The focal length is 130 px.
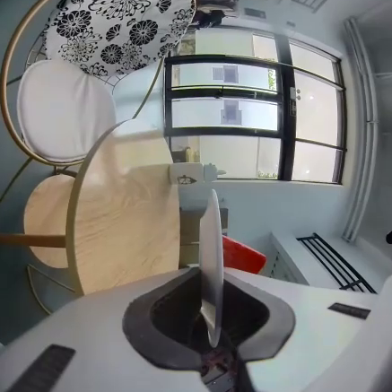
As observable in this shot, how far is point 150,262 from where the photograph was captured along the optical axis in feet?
0.912

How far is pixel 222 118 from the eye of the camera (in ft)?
7.897

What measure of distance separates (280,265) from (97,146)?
10.864 ft

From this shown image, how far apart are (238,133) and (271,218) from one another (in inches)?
71.23

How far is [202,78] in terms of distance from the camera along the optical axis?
218.5 centimetres

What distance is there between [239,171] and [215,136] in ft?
2.786

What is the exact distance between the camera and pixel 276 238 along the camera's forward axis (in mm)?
2349

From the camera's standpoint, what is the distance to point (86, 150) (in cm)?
36.0

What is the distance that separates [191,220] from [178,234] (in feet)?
5.913

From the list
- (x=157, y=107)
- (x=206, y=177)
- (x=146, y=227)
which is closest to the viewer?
(x=146, y=227)

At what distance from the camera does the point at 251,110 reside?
7.558ft

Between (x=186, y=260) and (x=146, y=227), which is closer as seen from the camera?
(x=146, y=227)

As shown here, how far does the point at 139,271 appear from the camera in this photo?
0.736ft

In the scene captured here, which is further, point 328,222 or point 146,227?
point 328,222

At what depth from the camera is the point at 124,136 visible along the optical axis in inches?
7.76

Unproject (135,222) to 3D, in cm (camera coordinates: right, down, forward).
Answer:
(-10.9, 4.8, 23.4)

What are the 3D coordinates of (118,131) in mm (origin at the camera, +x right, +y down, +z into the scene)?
(-116, -97, 181)
